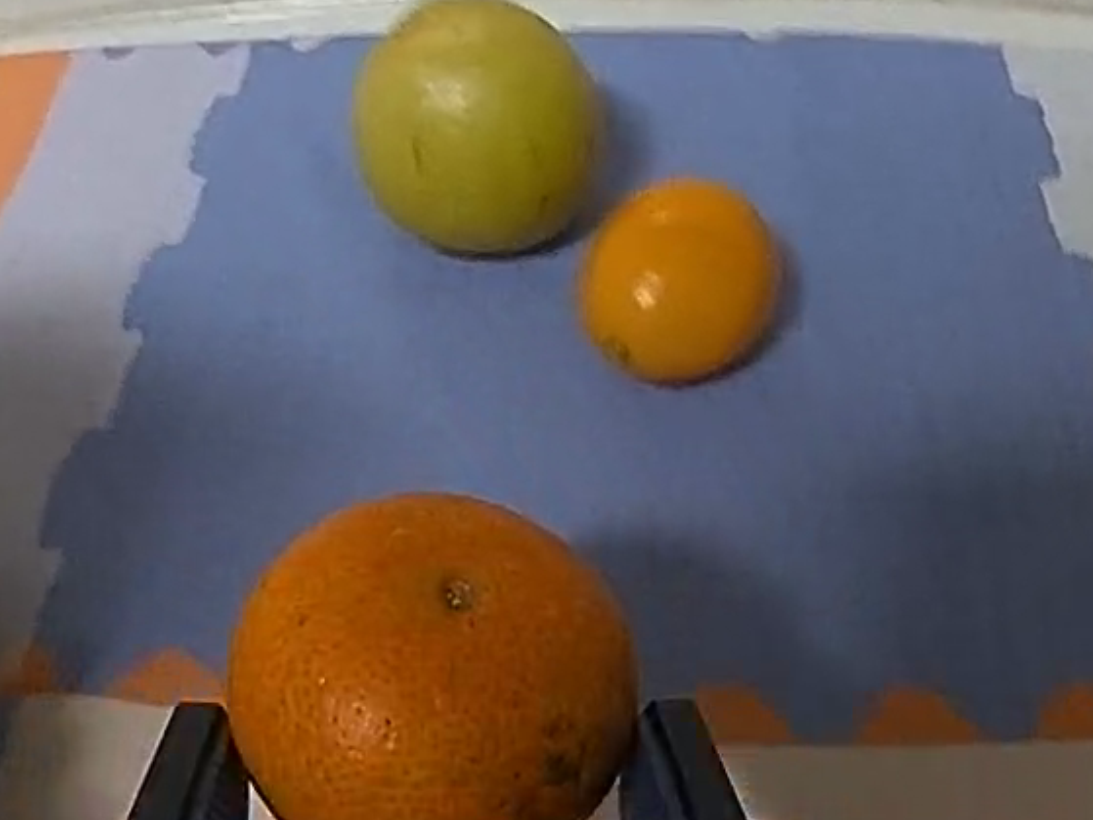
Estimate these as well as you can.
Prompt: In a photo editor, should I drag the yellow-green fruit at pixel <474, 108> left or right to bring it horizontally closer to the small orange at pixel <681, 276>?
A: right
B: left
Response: A

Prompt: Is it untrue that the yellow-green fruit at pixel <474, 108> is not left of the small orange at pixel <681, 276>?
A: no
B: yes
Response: B

